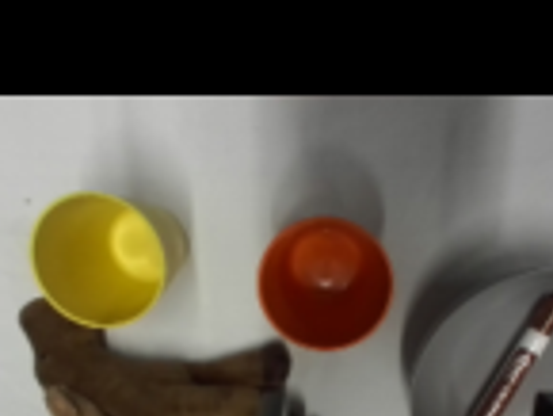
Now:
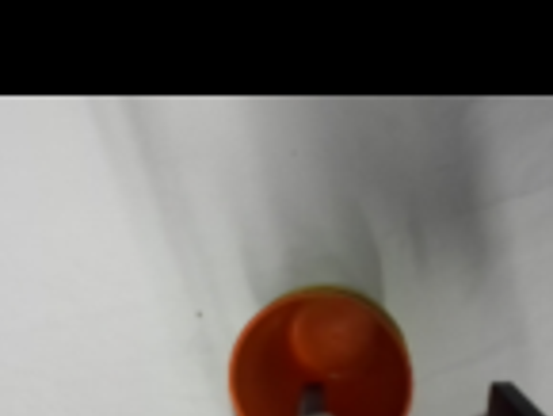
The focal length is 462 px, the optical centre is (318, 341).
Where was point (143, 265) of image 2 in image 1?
out of view
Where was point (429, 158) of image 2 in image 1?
[244, 118]
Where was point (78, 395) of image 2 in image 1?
out of view
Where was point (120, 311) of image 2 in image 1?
out of view
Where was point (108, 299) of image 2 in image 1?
out of view
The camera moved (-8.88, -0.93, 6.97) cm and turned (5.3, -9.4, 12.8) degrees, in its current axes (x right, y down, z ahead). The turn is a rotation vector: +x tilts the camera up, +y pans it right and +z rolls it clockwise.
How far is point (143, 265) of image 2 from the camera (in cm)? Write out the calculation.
Same point in image 1: out of view, so can't triangulate
Depth by eye ≈ 29.3 cm
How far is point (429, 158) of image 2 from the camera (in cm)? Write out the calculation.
Same point in image 1: (244, 118)
Lens distortion: small
With the camera's turn undone = (244, 118) rotated by (-5.3, 9.4, -12.8) degrees = (281, 184)
Parallax in x = 281 − 429 = -148 px
Pixels from centre = 281 − 318 = -37 px
Depth = (focal length × move right − pixels from centre × move ahead) ÷ parallax = (462 × (-8.88) − (-37) × 6.97) ÷ (-148) = (-4102.56 − (-257.89)) ÷ (-148) = -3844.67 ÷ (-148) = 26.0 cm
